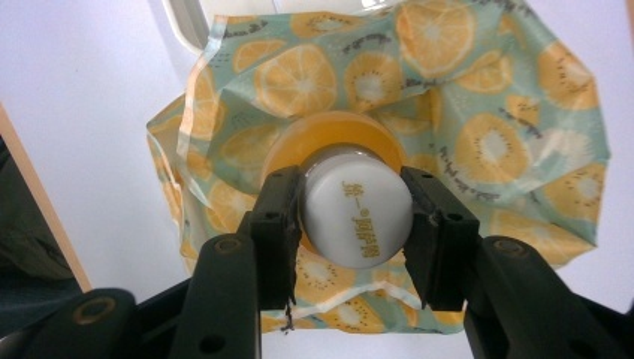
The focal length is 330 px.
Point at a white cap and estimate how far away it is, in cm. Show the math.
Pixel: (358, 216)
Opposite edges: (302, 210), (411, 210)
Span in pixels = 411 − 302 = 109 px
True span ≈ 3.0 cm
Depth = focal length × true span ÷ span in pixels = 330 × 3.0 ÷ 109 = 9.1 cm
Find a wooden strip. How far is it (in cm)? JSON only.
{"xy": [54, 217], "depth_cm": 25.2}
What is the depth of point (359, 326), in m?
0.216
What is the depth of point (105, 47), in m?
0.240
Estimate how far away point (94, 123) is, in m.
0.246
